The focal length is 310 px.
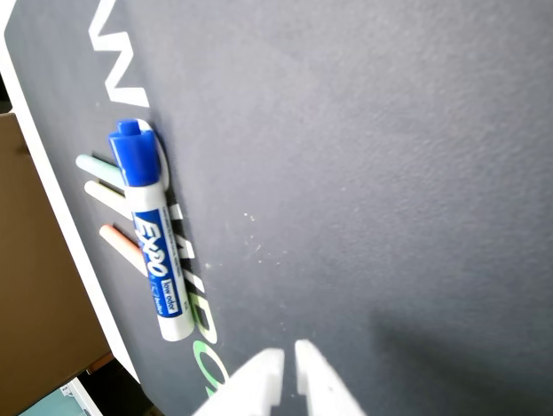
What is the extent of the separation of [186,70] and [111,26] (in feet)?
0.178

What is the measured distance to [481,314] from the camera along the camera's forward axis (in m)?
0.070

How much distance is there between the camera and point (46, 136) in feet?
0.862

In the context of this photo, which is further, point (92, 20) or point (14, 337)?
point (14, 337)

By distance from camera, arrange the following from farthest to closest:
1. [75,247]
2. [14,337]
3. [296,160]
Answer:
[14,337] > [75,247] > [296,160]

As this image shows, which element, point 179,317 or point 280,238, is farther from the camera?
point 179,317

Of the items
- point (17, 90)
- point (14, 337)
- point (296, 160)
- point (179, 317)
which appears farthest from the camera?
point (14, 337)

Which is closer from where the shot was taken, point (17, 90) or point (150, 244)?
point (150, 244)

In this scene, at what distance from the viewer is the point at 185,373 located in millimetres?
231

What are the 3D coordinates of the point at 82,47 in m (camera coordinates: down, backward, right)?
(-0.082, -0.158, -0.099)

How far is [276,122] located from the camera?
0.091 meters

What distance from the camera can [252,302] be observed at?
13.4cm

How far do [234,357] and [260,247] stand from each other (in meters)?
0.083

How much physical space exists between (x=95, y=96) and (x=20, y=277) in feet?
1.168

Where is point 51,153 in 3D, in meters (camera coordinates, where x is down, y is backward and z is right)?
(-0.047, -0.268, -0.194)

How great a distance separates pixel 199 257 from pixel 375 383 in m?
0.094

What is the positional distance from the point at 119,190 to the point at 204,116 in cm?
11.1

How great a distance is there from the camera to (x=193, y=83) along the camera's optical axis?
0.110m

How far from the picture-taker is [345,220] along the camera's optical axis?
8.6 centimetres

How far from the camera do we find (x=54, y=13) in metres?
0.169

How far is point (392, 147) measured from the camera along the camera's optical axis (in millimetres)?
71

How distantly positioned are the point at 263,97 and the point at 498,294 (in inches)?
3.02

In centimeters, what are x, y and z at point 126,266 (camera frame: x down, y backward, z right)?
(4.5, -23.8, -11.5)
